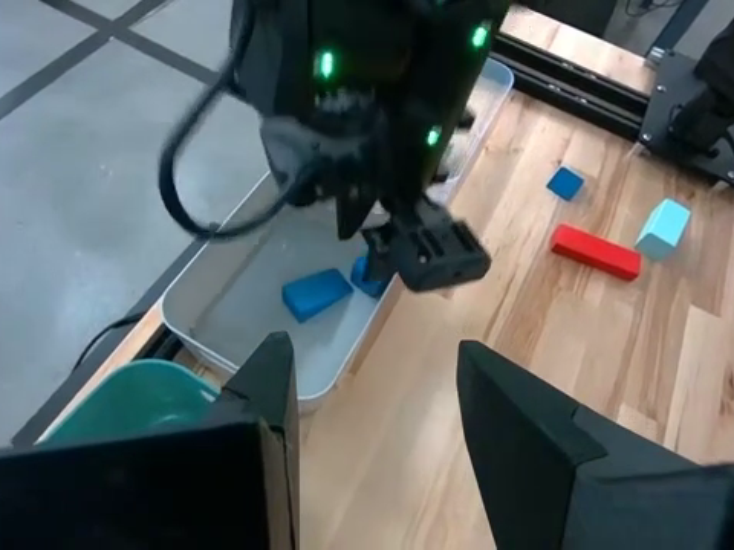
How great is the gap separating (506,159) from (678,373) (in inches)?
11.26

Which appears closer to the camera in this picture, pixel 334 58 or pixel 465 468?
pixel 334 58

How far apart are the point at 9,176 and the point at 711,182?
1.718 m

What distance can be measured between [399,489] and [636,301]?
1.007 feet

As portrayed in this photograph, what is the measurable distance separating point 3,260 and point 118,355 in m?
1.203

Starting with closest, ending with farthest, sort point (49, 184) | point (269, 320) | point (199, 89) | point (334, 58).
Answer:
point (334, 58) < point (269, 320) < point (49, 184) < point (199, 89)

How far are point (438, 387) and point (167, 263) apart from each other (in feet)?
3.723

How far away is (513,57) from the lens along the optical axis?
0.654 meters

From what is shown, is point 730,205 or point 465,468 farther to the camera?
point 730,205

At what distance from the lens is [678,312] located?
496 mm

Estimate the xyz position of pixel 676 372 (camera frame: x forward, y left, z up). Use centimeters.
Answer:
(46.2, -29.4, -9.2)

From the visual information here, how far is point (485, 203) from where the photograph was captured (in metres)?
0.537

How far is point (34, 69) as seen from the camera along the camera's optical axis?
5.530 ft

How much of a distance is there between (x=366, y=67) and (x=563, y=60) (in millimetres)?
522

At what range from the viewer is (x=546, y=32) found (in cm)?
70.4

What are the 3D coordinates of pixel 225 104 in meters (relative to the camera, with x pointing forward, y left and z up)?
(1.706, 0.486, 0.586)

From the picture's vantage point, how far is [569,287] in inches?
19.52

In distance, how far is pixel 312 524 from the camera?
363 mm

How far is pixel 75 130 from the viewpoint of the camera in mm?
1575

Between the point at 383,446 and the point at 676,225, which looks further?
the point at 676,225

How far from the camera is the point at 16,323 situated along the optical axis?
124.6 centimetres

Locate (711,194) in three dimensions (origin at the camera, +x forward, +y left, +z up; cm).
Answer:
(58.6, -41.4, 9.6)

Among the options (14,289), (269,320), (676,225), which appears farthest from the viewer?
(14,289)
